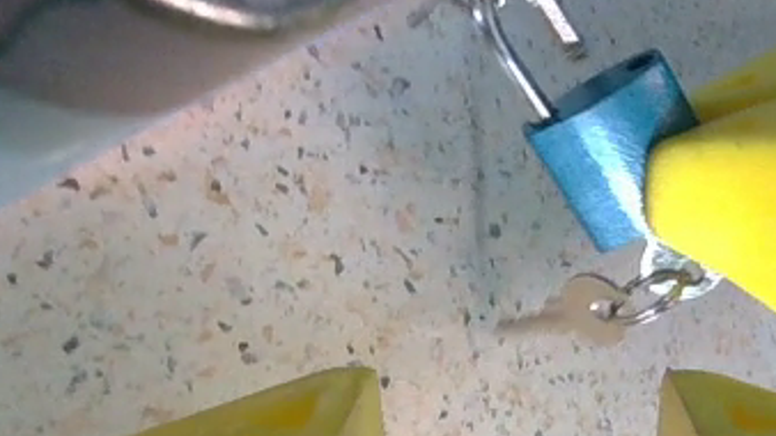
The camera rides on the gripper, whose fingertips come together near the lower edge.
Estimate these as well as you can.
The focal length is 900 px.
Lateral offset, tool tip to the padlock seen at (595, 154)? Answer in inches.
0.4 inches to the right
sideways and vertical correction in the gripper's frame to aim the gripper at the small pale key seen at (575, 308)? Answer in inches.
0.5 inches to the right / 2.5 inches down
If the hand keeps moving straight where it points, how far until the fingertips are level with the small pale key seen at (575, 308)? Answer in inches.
3.5 inches
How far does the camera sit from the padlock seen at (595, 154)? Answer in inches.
5.4 inches
